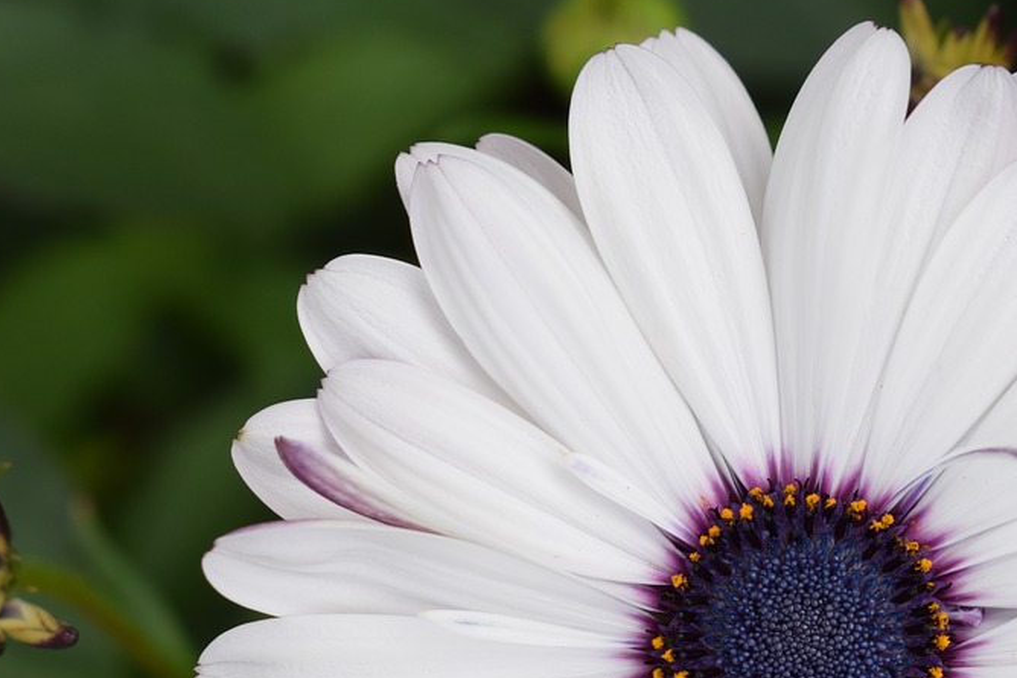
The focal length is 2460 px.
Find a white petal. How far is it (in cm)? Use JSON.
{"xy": [833, 230], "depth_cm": 13.7}
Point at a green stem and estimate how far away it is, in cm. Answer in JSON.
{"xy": [111, 625], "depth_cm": 15.3}
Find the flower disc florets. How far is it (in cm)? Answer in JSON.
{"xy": [801, 637], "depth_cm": 15.3}
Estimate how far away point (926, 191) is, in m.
0.14
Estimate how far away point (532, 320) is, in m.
0.14
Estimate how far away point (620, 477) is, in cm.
14.2
